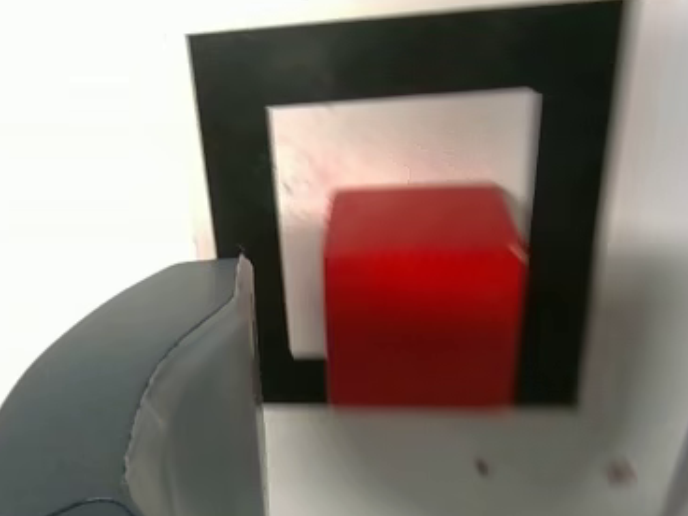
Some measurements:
the point at (653, 264) camera range: 0.19m.
the point at (651, 212) vs the point at (515, 487) nearer: The point at (651, 212).
the point at (642, 329) observed depth: 0.20m.
dist the point at (651, 212) to the point at (515, 487): 0.09m.
